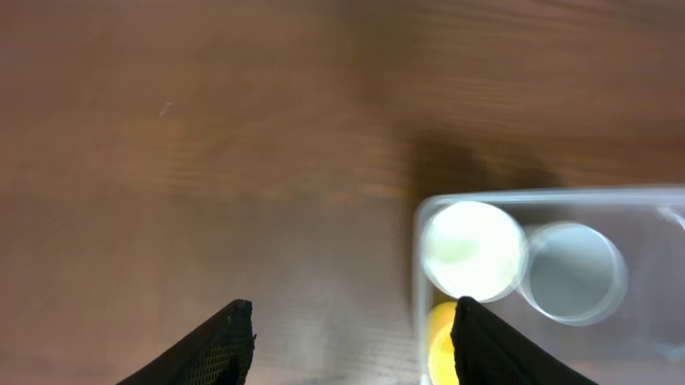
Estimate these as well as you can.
| the container near [624, 351] forward offset from the jaw tips along the approach axis | 0.175m |
| end effector lateral offset to the container near [624, 351] | 0.286m right |
| the cup near [574, 283] forward offset from the jaw tips along the approach axis | 0.155m |
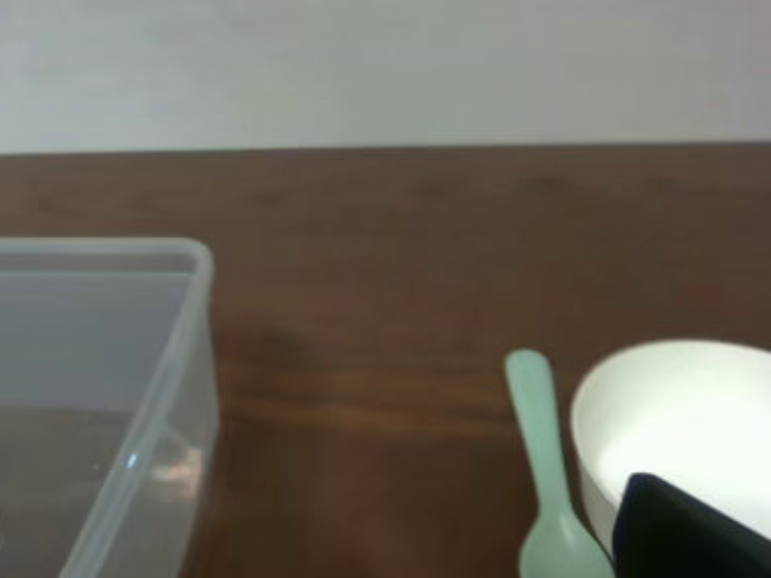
| the mint-green spoon forward offset from the jaw tips along the approach axis | 0.104m |
| end effector lateral offset to the white bowl near [711, 414] | 0.177m right |
| the white bowl near [711, 414] forward offset from the jaw tips along the approach axis | 0.158m |
